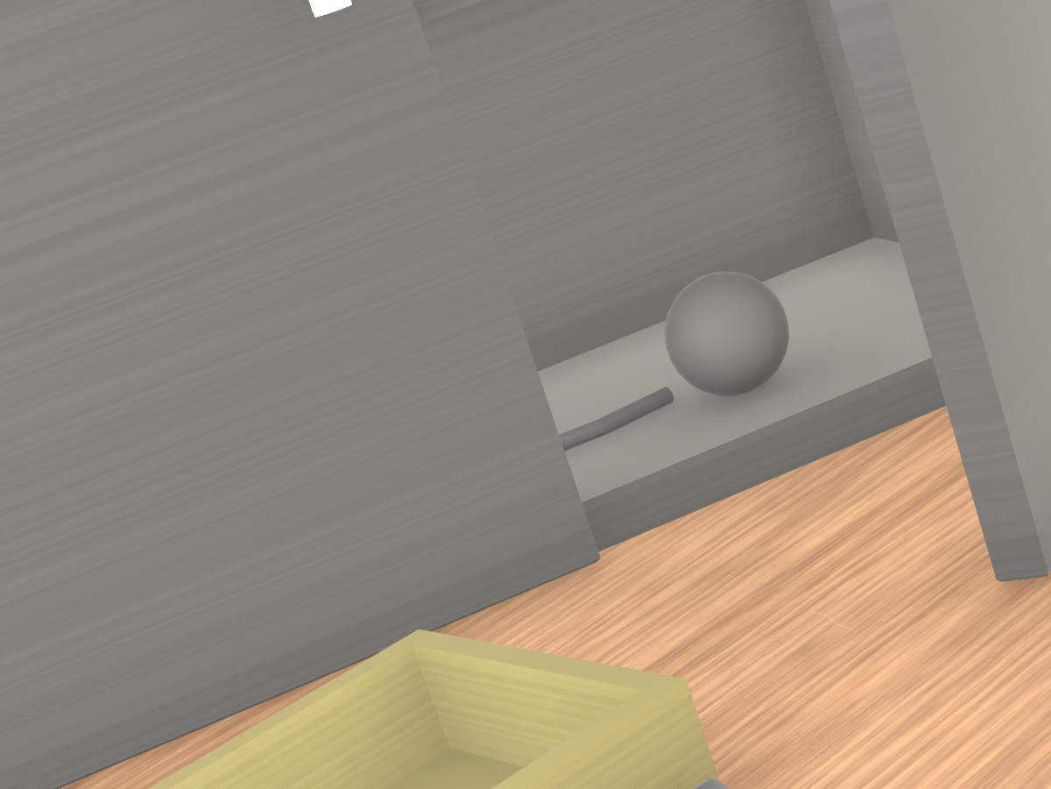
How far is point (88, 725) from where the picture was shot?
0.64 m

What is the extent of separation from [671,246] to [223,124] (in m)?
0.29

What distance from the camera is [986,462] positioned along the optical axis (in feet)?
1.81

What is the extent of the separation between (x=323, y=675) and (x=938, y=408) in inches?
8.80

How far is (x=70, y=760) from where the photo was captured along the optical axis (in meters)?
0.64

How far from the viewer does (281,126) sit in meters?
0.63

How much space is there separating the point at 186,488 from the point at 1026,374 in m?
0.24

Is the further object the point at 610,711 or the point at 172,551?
the point at 172,551

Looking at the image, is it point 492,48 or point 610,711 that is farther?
point 492,48

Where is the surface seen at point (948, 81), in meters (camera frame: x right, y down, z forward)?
(0.108, -0.080, 0.551)

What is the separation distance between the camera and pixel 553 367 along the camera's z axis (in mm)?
870

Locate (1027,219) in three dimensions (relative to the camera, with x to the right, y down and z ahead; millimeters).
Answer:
(137, -48, 591)

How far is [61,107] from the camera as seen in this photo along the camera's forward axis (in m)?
0.61

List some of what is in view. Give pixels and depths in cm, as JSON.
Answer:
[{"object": "ball", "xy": [726, 333], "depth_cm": 72.4}]

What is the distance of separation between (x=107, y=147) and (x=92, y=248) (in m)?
0.03

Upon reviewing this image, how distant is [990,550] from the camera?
56.1cm

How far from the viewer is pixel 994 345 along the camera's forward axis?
548 mm

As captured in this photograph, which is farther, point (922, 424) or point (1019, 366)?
point (922, 424)
